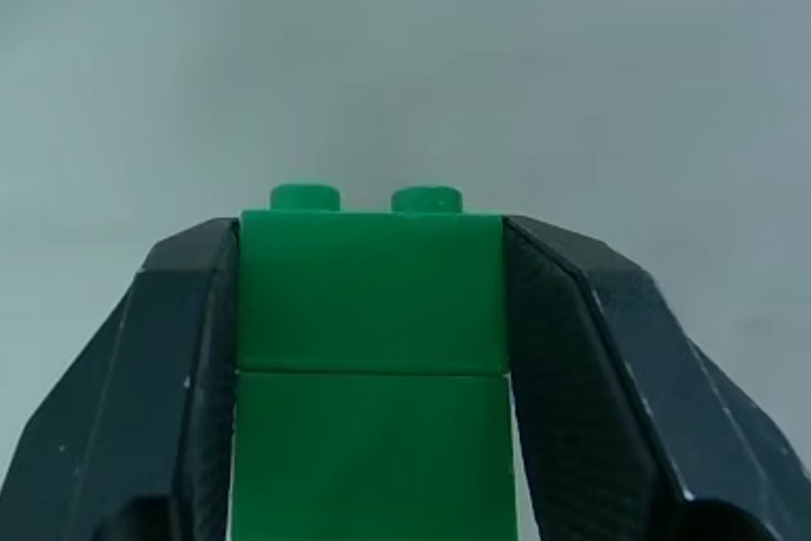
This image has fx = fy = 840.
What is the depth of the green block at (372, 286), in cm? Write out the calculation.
Actual span ≈ 1.7 cm
Endpoints: (371, 373), (374, 213)
Span in the image = sqrt((374 - 371)^2 + (373 - 213)^2) = 160 px
Depth = focal length * actual span / span in the image = 840 * 1.7 / 160 = 8.9 cm
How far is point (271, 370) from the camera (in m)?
0.09
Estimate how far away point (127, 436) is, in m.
0.06
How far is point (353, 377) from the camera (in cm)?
8.9
